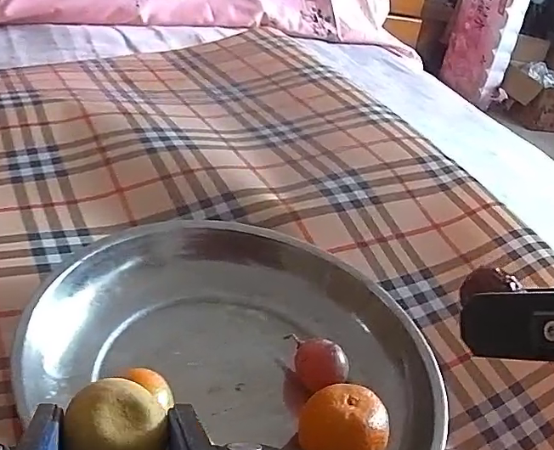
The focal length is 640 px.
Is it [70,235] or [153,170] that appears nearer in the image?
[70,235]

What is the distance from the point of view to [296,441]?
0.955ft

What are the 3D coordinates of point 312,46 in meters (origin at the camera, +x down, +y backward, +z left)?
(-0.273, -0.950, -0.062)

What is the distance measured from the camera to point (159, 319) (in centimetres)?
33.5

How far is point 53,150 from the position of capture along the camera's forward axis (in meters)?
0.447

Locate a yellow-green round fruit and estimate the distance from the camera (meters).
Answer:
(117, 433), 0.129 meters

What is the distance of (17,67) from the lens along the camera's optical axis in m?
0.600

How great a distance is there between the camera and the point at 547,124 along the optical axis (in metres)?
2.424

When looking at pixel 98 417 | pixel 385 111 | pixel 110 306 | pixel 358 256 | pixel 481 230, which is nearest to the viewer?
pixel 98 417

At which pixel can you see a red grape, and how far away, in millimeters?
[321,361], 312 millimeters

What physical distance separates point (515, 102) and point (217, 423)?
8.001ft

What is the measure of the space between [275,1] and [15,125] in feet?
2.053

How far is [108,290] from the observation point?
32.7 cm

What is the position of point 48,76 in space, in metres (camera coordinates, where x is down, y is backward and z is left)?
(-0.144, -0.560, 0.210)

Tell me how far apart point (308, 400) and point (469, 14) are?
2379mm

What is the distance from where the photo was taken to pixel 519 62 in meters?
2.465

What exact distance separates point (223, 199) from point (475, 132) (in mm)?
503

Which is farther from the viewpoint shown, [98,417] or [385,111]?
[385,111]

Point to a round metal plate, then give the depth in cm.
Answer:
[209,274], 36.2 cm

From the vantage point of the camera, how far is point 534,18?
8.048 ft
